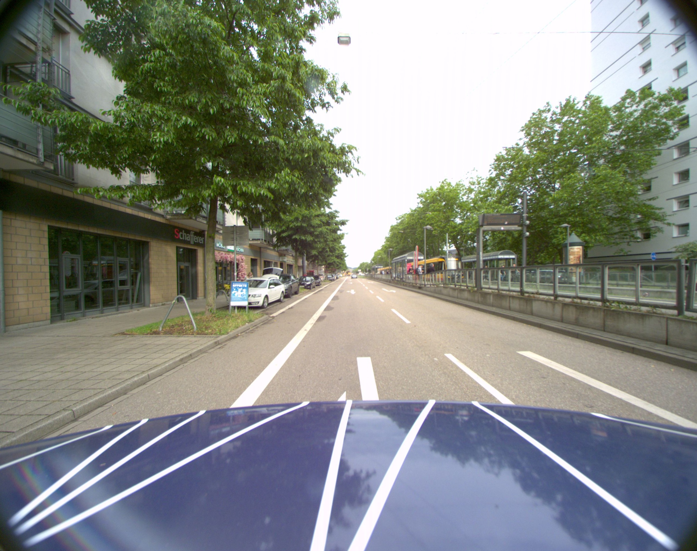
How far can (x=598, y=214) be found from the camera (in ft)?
92.4

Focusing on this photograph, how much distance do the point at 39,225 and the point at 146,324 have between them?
12.8 ft

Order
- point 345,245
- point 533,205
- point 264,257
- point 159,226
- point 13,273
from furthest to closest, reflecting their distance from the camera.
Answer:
point 345,245, point 533,205, point 264,257, point 159,226, point 13,273

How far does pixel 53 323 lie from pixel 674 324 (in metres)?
15.3

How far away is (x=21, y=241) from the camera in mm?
6691

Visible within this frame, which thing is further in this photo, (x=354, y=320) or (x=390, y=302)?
(x=390, y=302)

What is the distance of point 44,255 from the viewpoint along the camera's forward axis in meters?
7.19

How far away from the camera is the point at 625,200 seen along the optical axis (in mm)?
25062

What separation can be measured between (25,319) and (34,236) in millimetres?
2326

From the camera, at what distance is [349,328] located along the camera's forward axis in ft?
25.0

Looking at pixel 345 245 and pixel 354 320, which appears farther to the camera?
pixel 345 245

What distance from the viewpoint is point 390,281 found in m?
33.2

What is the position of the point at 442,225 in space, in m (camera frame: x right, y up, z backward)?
(15.35, 8.84, -40.75)

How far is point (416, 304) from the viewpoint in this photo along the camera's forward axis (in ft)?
41.4

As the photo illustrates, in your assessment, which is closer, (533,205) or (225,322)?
(225,322)

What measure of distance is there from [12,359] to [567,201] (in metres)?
38.4

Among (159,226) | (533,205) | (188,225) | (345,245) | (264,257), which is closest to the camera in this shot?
(159,226)

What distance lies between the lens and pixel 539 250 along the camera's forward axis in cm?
4390

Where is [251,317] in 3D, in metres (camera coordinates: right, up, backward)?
(-3.58, -1.43, -8.87)

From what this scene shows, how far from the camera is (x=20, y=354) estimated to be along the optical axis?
508 centimetres

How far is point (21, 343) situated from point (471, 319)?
12225 millimetres

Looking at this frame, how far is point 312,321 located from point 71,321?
7736 millimetres

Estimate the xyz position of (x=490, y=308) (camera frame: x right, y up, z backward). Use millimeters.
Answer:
(5297, -1123, -9215)
